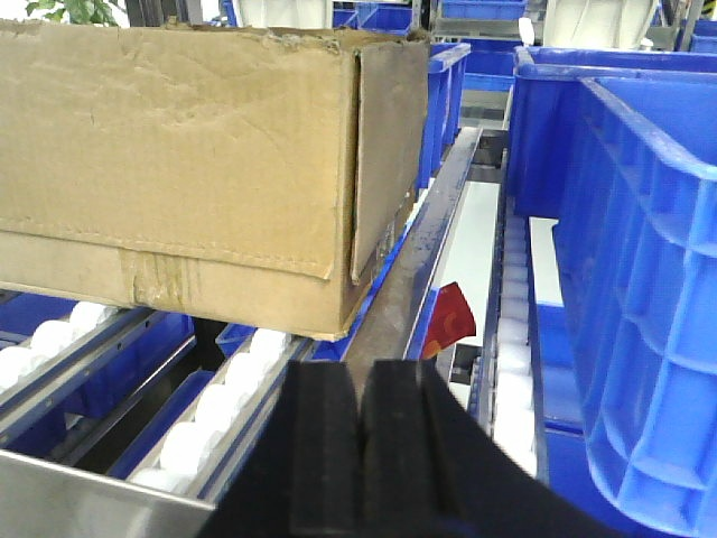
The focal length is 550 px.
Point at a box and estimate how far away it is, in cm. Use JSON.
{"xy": [192, 157], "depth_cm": 35.0}
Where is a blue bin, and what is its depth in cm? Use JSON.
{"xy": [650, 281], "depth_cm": 25.2}
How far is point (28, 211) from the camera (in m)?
0.392
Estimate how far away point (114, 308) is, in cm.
42.3
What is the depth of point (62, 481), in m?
0.258
